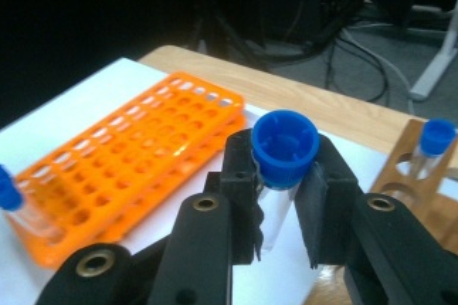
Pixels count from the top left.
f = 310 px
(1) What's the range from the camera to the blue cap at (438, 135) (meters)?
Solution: 0.168 m
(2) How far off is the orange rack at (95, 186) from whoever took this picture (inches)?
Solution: 11.4 in
